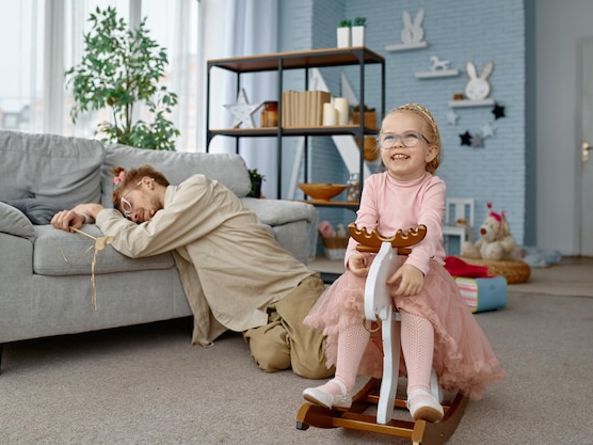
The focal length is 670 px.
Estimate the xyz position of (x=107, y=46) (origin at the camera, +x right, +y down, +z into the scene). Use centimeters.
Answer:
(-112, -104, 397)

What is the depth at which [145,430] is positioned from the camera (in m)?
1.58

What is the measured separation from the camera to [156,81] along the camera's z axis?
4531mm

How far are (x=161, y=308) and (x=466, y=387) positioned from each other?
1.20 metres

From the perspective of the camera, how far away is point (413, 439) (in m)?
1.36

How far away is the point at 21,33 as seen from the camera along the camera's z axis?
3903mm

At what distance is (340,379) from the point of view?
5.01 feet

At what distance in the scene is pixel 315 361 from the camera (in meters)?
2.05

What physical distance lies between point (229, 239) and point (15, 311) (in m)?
0.76

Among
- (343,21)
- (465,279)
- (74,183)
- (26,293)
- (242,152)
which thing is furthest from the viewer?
(242,152)

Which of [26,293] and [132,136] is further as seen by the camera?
[132,136]

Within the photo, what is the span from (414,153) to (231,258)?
3.27 feet

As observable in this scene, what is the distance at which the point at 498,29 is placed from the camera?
604cm

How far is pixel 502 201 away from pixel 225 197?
161 inches

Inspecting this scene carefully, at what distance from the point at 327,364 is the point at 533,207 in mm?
5356

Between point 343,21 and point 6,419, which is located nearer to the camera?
point 6,419

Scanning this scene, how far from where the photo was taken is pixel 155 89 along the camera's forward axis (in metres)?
4.24

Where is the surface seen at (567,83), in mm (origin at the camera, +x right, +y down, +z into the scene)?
(2606, -1331, 6477)

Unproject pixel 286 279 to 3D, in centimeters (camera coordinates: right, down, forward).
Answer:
(-4, 20, 240)

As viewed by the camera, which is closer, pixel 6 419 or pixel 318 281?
pixel 6 419

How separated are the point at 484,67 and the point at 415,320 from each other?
5.03 meters

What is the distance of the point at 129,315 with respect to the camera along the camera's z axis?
2355 mm

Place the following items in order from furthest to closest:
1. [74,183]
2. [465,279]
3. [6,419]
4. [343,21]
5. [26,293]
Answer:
[343,21] > [465,279] > [74,183] > [26,293] > [6,419]
